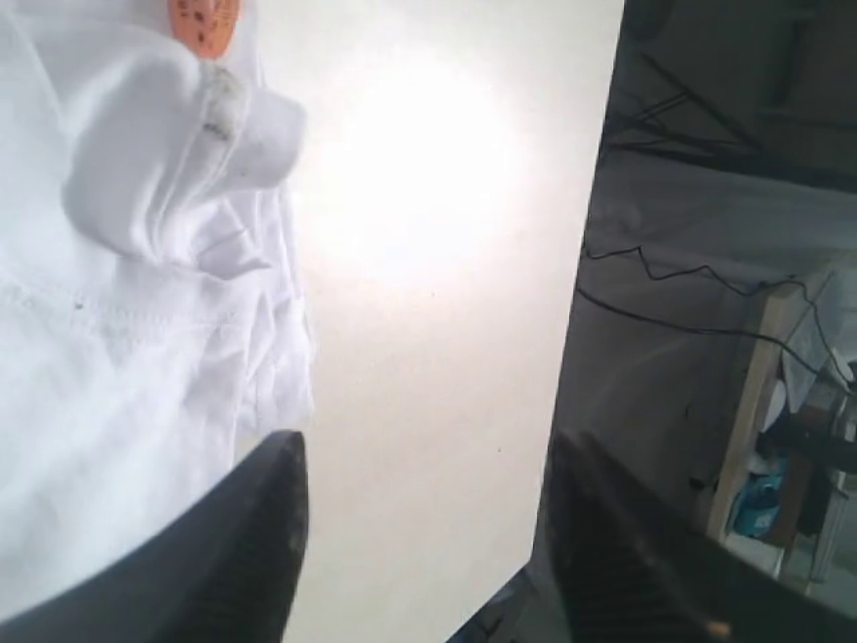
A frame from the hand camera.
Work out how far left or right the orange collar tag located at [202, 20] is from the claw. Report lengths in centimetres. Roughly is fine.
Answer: left: 6 centimetres
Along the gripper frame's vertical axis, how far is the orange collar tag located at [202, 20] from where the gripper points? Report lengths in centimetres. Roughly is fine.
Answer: up: 8 centimetres
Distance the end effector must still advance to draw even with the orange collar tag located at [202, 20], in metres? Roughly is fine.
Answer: 0.09 metres
